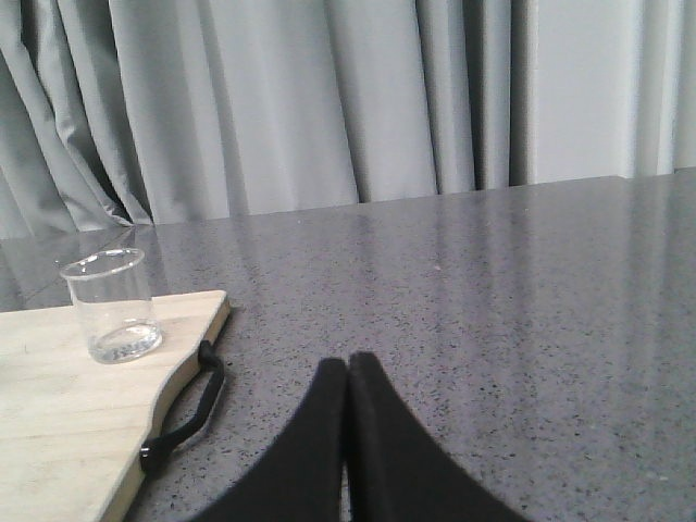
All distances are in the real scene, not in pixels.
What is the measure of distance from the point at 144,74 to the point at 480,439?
2.072 feet

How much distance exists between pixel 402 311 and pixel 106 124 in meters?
0.512

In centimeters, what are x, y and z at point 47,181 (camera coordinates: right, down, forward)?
(-42.6, -9.6, 75.2)

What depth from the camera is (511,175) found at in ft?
2.468

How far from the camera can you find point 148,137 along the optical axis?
28.07 inches

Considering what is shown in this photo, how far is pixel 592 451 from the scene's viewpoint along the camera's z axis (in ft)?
0.799

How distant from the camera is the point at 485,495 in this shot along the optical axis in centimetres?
6.6

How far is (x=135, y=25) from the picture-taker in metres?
0.675

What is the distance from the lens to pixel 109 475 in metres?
0.236

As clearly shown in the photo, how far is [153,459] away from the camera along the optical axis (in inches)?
10.13

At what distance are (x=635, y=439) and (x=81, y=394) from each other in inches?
11.52

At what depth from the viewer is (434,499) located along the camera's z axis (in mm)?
65

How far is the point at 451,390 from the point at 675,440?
4.20 inches

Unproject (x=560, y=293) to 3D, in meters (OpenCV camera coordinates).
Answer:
(0.157, 0.033, 0.403)

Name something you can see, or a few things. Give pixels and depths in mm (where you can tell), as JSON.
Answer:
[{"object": "black strap", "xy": [187, 419], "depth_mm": 302}, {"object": "glass beaker", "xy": [112, 306]}]

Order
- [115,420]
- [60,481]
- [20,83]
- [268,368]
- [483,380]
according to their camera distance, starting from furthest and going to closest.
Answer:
[20,83], [268,368], [483,380], [115,420], [60,481]

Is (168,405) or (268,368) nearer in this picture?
(168,405)

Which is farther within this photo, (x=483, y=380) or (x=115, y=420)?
(x=483, y=380)
